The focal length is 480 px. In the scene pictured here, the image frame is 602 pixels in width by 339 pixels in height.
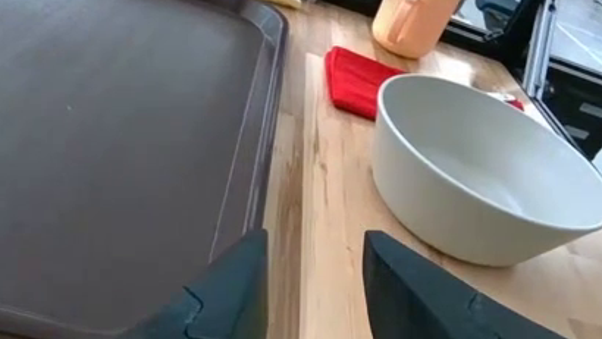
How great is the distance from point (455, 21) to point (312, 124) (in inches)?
19.35

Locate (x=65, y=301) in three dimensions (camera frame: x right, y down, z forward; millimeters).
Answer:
(-104, 58, 204)

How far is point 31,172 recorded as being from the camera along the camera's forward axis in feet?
0.83

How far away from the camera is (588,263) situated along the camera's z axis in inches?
14.79

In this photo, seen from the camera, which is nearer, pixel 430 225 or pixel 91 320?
pixel 91 320

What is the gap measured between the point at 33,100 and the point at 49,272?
0.469 feet

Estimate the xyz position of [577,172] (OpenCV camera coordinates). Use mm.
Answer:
(201, 2, 353)

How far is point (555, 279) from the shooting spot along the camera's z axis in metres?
0.35

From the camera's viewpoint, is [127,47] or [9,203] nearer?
[9,203]

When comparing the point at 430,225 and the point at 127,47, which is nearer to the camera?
the point at 430,225

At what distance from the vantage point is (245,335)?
7.4cm

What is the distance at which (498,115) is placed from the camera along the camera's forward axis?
1.324 feet

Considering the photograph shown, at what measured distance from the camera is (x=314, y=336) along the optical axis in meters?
0.24

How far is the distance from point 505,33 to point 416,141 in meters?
0.43

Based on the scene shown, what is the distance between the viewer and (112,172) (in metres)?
0.28

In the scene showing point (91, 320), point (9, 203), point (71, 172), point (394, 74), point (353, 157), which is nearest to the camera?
point (91, 320)

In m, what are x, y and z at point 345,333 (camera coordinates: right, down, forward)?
(0.023, 0.085, 0.246)

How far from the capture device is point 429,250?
1.059 feet

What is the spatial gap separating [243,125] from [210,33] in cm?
16.5

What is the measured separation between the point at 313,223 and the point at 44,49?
0.25 meters

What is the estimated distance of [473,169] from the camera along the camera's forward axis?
1.356ft

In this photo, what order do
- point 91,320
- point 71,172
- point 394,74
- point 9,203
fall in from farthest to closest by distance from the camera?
point 394,74, point 71,172, point 9,203, point 91,320

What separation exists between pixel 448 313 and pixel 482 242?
24.5 centimetres
